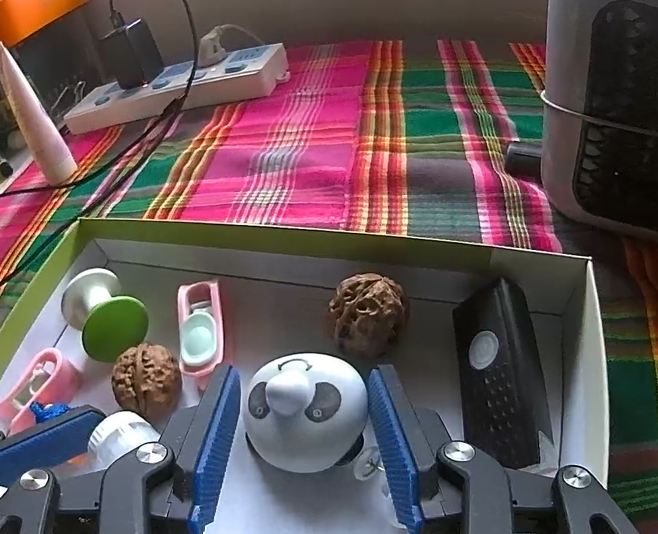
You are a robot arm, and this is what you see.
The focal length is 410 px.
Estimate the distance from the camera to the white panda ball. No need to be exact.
As far as I can tell, the white panda ball is 12 centimetres from the camera.
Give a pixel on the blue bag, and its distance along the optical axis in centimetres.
I can't spot any blue bag.
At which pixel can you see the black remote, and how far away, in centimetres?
column 498, row 379, 11 centimetres
